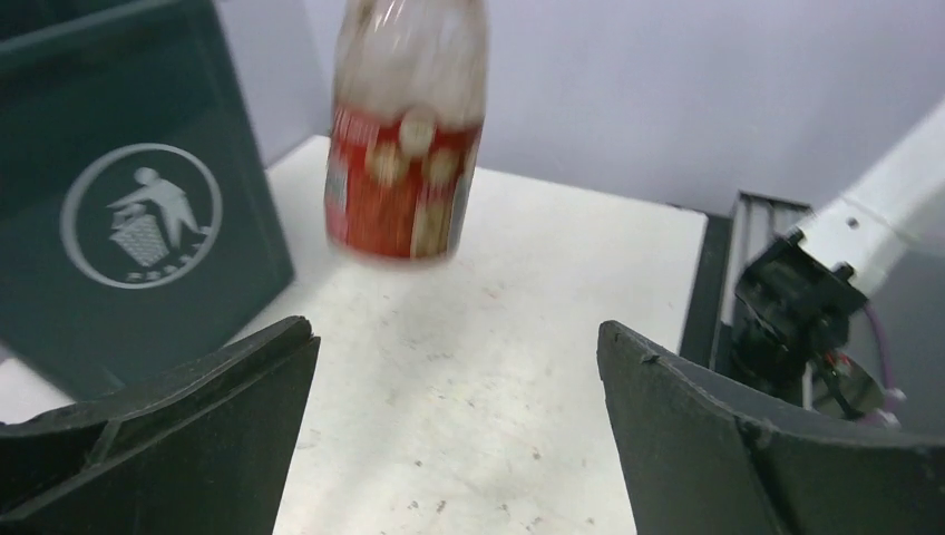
In reality, the red label at column 401, row 162 is 0.053 meters wide.
The direct distance between the red label at column 401, row 162 and the bottle at column 411, row 58 works out to 0.033 meters.
From the viewpoint of this photo, the bottle at column 411, row 58 is 0.156 meters away.
